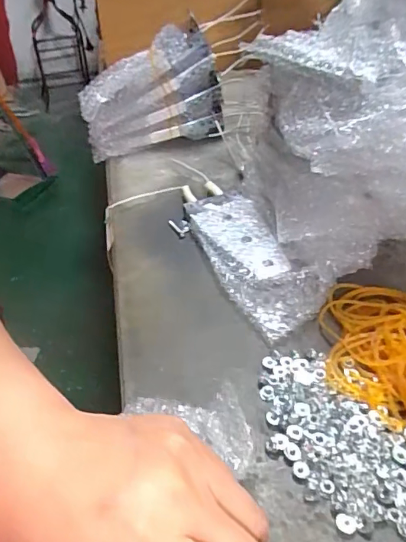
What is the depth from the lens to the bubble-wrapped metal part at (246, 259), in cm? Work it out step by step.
Edges: (197, 200), (306, 321)
Real size parallel to the image plane ≈ 13.4 cm
Size in pixels = √((306 - 197)² + (321 - 200)²) = 163 px
Focal length ≈ 470 px
Depth = focal length × real size / size in pixels = 470 × 13.4 / 163 = 38.6 cm
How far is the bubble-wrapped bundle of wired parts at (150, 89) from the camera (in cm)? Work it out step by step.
Edges: (79, 108), (217, 74)
Real size parallel to the image plane ≈ 16.9 cm
Size in pixels = √((217 - 79)² + (108 - 74)²) = 142 px
Depth = focal length × real size / size in pixels = 470 × 16.9 / 142 = 55.9 cm
